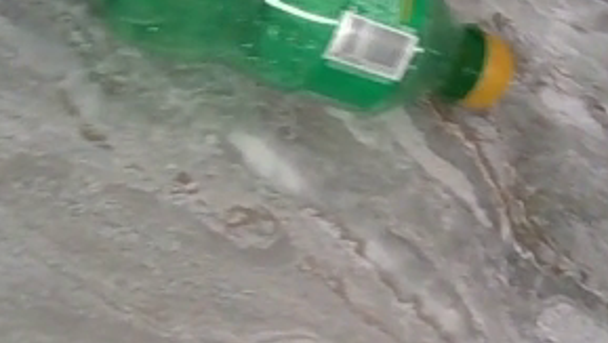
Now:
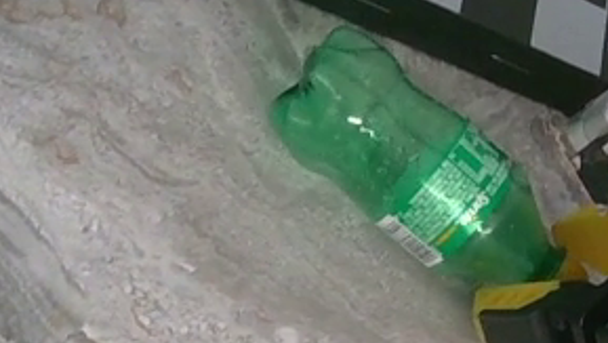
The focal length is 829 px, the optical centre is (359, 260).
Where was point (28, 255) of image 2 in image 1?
out of view
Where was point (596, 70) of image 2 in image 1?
out of view
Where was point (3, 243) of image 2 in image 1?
out of view
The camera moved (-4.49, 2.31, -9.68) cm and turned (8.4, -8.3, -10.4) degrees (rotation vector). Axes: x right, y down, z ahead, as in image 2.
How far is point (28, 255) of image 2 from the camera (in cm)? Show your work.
Same point in image 1: out of view, so can't triangulate
Estimated depth ~ 33.3 cm
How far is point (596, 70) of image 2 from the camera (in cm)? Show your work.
Same point in image 1: out of view, so can't triangulate
Estimated depth ~ 41.4 cm
